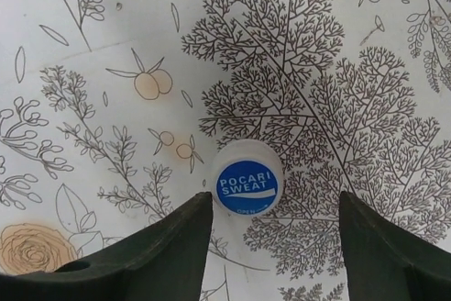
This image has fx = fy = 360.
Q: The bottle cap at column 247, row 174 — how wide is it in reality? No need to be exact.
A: The bottle cap at column 247, row 174 measures 3 cm across.
